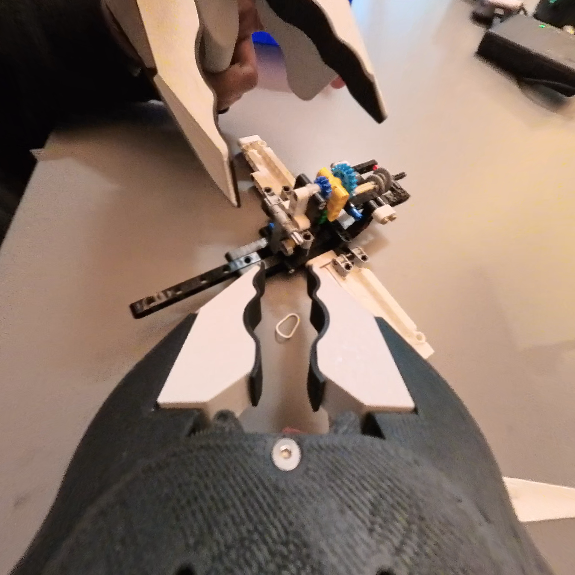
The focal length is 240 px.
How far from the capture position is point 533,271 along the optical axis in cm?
19.4

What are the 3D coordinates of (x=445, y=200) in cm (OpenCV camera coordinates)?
(14.3, -7.9, 21.8)

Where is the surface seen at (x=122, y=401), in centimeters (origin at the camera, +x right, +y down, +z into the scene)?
(-4.4, 3.0, 6.4)

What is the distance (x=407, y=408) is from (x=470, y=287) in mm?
168

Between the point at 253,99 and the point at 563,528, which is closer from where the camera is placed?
the point at 563,528

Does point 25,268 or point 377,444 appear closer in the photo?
point 377,444

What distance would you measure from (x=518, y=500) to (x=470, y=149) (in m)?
0.286

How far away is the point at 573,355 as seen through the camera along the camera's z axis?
0.169m

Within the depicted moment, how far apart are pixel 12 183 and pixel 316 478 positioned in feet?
1.261

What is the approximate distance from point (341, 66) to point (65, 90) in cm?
24.6

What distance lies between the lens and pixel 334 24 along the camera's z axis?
128 millimetres

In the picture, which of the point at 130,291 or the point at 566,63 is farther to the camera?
the point at 566,63

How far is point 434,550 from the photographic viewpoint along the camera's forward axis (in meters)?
0.038

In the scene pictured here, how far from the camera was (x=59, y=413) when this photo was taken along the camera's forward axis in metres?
0.142

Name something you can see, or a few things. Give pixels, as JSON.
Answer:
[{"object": "small white rubber band", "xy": [287, 325]}]

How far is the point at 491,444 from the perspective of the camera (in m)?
0.146

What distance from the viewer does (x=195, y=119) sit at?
0.113 m

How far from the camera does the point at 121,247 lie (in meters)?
0.185
